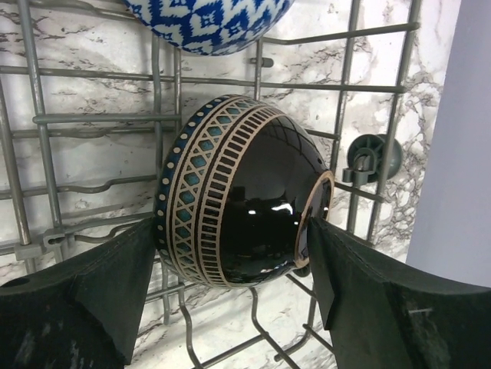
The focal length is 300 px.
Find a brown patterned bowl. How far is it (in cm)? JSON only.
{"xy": [244, 178], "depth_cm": 12.3}
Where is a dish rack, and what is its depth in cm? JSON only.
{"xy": [28, 249], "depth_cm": 15.2}
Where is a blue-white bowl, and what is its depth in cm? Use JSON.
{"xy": [205, 27], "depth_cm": 14.4}
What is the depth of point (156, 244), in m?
0.140
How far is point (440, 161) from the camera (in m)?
0.424
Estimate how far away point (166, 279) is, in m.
0.214
